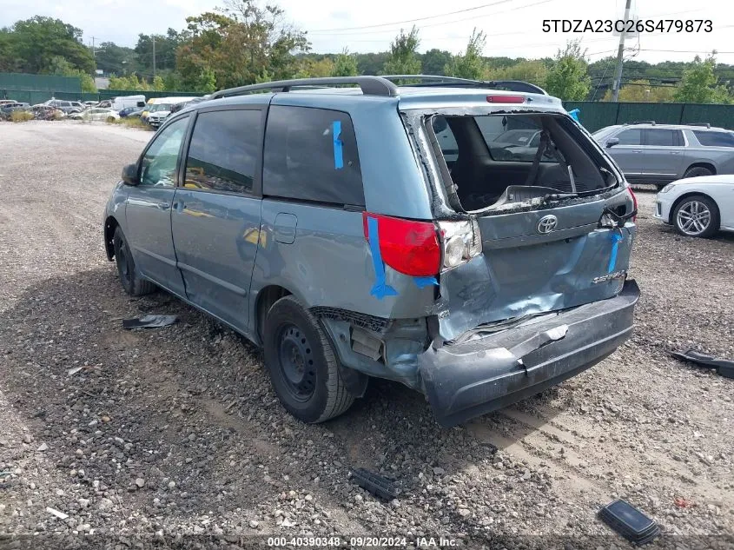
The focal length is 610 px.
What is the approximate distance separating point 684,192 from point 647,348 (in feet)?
16.8

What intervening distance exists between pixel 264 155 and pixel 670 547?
2.95 meters

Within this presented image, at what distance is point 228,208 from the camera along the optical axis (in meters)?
3.97

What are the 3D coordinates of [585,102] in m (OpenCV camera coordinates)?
(9.69, -7.61, 27.16)

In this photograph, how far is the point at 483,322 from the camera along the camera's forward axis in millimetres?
3168

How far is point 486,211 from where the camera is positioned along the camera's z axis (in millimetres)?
3078

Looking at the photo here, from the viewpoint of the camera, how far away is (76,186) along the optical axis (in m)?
12.9

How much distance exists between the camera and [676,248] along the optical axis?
27.0 ft

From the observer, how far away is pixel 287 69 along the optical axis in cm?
5025

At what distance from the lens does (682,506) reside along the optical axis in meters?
2.96

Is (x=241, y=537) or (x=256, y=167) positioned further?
(x=256, y=167)

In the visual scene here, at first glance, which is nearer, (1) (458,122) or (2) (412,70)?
(1) (458,122)

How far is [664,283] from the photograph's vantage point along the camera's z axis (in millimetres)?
6504

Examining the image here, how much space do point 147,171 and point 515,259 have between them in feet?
11.3

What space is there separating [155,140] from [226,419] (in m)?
2.68

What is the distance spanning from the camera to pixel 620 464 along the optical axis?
130 inches

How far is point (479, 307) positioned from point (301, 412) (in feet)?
4.15

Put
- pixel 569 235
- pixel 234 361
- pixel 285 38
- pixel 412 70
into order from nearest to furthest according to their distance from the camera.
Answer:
pixel 569 235 → pixel 234 361 → pixel 412 70 → pixel 285 38

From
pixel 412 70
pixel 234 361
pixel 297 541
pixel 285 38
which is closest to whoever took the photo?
pixel 297 541

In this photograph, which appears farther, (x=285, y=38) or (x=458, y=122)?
(x=285, y=38)

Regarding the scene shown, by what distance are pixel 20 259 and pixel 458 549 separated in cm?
652

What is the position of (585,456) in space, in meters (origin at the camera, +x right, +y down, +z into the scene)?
(1.20, 1.00, 3.38)

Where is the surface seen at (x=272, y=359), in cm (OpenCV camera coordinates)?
(-59, 52, 382)
